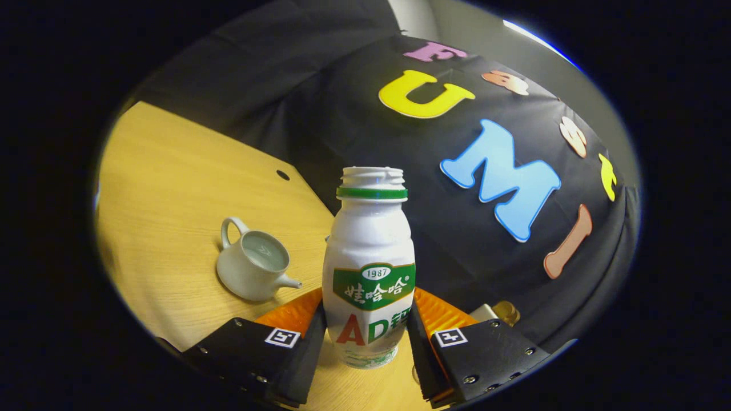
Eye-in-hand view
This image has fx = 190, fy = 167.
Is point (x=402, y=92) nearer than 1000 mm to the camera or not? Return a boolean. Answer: True
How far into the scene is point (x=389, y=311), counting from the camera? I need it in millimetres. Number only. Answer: 91
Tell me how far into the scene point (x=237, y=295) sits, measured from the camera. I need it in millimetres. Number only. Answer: 153
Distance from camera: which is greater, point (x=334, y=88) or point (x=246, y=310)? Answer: point (x=334, y=88)
